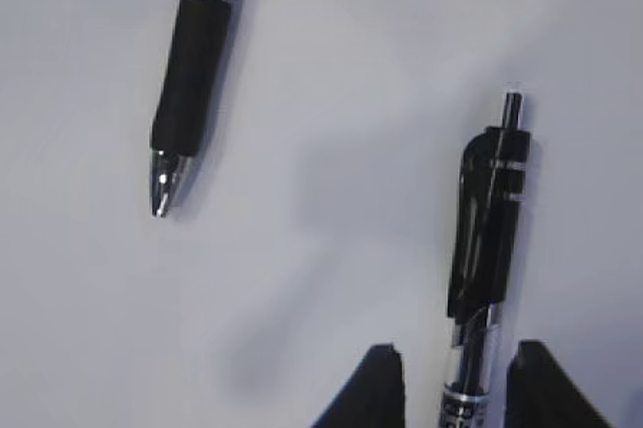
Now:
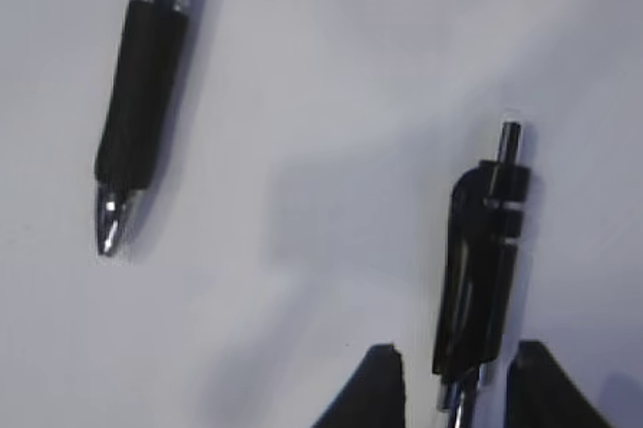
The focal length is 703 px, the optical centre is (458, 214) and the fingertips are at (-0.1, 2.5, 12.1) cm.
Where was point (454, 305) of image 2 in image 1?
[465, 255]
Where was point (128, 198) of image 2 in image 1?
[178, 166]
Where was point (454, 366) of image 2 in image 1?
[466, 309]
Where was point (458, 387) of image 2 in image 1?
[470, 325]
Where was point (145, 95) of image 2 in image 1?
[196, 73]
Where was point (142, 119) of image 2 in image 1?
[193, 95]
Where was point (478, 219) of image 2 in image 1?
[485, 177]
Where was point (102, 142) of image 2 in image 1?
[157, 115]
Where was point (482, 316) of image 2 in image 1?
[490, 263]
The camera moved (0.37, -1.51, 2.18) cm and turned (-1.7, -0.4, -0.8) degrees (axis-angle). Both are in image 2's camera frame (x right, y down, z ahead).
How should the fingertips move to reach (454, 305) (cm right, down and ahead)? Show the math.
In image 1: (465, 255)
Lens distortion: small
Corrected for the turn = (465, 255) rotated by (1.7, 0.4, 0.8) degrees = (469, 234)
Parallax in y = 234 − 305 = -71 px
Pixels from centre = 234 − 214 = 20 px
Depth = (focal length × move down − pixels from centre × move ahead) / parallax = (703 × (-1.51) − 20 × 2.18) / (-71) = (-1061.53 − 43.6) / (-71) = -1105.13 / (-71) = 15.6 cm
Right of the camera = (x − centre x) × depth / focal length = (454 − 458) × 15.6 / 703 = -0.1 cm
Down from the camera = (y − centre y) × depth / focal length = (305 − 214) × 15.6 / 703 = 2.0 cm
From the fingertips = (right, down, depth) − fingertips = (-0.1, 2.0, 15.6) − (-0.1, 2.5, 12.1) = (0.0, -0.5, 3.5) cm
Would closing now pinch that exact spot? no
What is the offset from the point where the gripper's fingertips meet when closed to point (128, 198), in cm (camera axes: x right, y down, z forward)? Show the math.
In image 1: (178, 166)
Lens distortion: small
Corrected for the turn = (178, 166) rotated by (1.7, 0.4, 0.8) degrees = (184, 141)
Parallax in y = 141 − 198 = -57 px
Pixels from centre = 141 − 214 = -73 px
Depth = (focal length × move down − pixels from centre × move ahead) / parallax = (703 × (-1.51) − (-73) × 2.18) / (-57) = (-1061.53 − (-159.14)) / (-57) = -902.39 / (-57) = 15.8 cm
Right of the camera = (x − centre x) × depth / focal length = (128 − 458) × 15.8 / 703 = -7.4 cm
Down from the camera = (y − centre y) × depth / focal length = (198 − 214) × 15.8 / 703 = -0.4 cm
From the fingertips = (right, down, depth) − fingertips = (-7.4, -0.4, 15.8) − (-0.1, 2.5, 12.1) = (-7.3, -2.9, 3.7) cm
Would closing now pinch that exact spot? no
